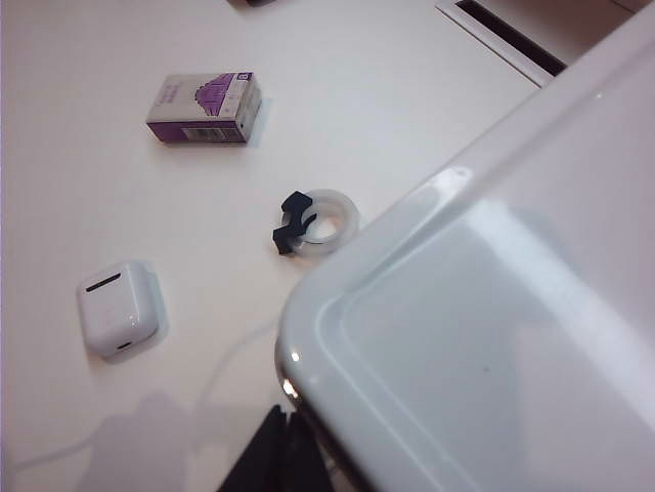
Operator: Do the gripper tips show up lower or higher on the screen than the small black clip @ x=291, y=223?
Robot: lower
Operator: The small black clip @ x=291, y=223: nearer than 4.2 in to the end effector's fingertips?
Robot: nope
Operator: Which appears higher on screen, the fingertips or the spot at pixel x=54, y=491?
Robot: the fingertips
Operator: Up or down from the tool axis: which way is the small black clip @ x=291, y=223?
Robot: down
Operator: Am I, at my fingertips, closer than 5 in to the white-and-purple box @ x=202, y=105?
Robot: nope
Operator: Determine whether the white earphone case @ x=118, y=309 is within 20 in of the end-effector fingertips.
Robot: yep
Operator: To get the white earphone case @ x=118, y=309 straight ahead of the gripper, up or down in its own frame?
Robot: down
